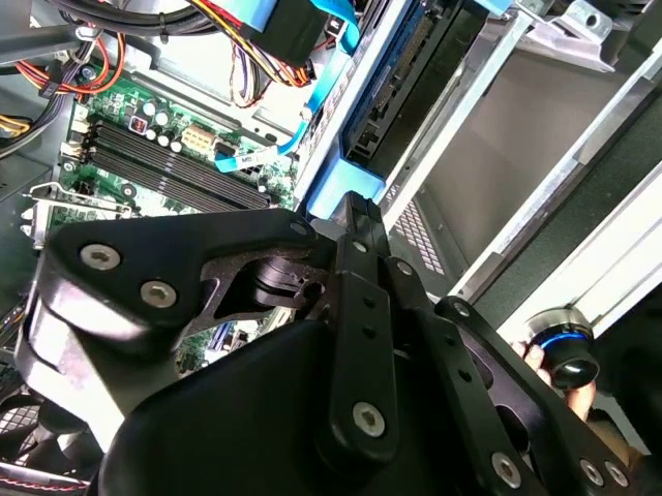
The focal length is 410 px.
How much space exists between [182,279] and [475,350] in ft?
0.257

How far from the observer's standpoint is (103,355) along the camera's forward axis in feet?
0.222

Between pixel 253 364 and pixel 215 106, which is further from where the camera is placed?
pixel 215 106

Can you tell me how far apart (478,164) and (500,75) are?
0.067m

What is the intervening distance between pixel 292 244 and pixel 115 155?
24.4 centimetres

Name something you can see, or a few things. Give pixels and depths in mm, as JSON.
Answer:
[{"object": "disk", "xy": [409, 78], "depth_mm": 146}]

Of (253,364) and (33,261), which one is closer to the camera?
(253,364)

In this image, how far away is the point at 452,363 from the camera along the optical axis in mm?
86

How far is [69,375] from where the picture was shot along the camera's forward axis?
0.233ft

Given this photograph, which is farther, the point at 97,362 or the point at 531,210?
the point at 531,210

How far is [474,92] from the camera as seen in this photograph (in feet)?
0.485

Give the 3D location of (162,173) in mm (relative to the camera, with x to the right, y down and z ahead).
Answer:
(-124, -54, 303)

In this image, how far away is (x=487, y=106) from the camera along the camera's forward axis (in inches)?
10.62

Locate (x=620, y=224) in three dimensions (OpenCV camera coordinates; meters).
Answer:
(0.258, -0.019, 0.360)

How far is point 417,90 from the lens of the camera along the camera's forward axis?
0.486 ft

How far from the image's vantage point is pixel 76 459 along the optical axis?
0.945 feet

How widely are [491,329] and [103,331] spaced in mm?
98

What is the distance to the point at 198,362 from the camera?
1.356ft
